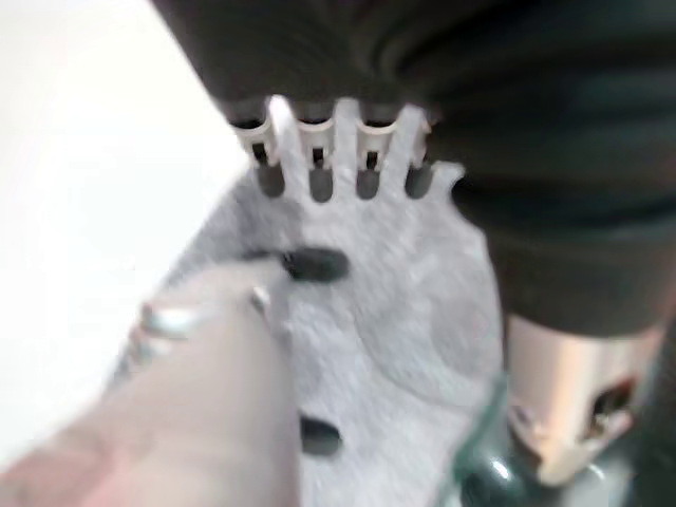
Tell me the distance from the camera to pixel (359, 457). (in centimeters) A rough figure will do. Answer: 69 cm
Tell me the distance from the camera to pixel (250, 380). (in centimeters) A rough figure will do. Answer: 18 cm
Tell me the distance from the camera to pixel (341, 363). (in centimeters) A rough figure will do. Answer: 67 cm
